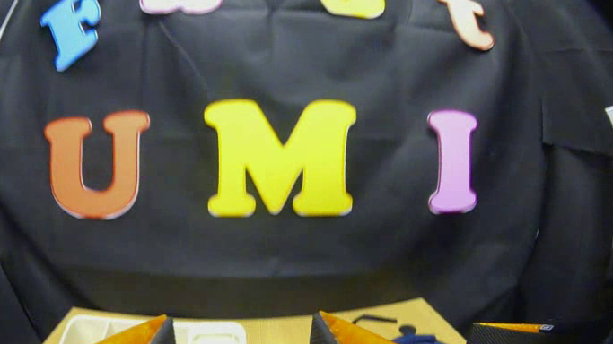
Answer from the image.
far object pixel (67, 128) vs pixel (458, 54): Pixel (458, 54)
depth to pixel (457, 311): 75 cm
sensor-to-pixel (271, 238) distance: 68 cm
